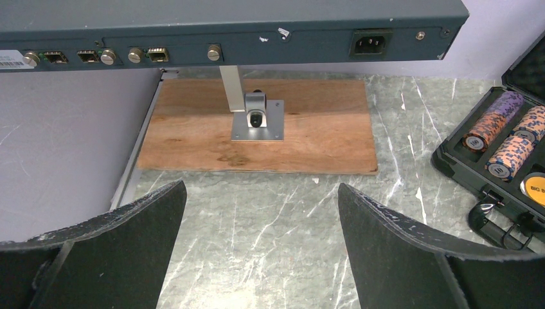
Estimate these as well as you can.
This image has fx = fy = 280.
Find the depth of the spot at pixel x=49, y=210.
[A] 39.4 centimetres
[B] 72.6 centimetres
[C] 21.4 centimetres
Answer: A
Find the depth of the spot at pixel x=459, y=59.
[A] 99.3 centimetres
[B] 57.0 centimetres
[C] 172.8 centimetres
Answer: B
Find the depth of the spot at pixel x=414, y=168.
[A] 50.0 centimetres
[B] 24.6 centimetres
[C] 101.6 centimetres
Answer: A
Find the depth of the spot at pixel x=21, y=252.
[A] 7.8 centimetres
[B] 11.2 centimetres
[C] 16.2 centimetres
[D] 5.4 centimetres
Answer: D
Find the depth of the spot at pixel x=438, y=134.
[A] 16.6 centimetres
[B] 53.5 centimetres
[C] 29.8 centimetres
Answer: B
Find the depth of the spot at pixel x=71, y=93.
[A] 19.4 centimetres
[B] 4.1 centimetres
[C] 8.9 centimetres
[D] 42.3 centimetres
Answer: D
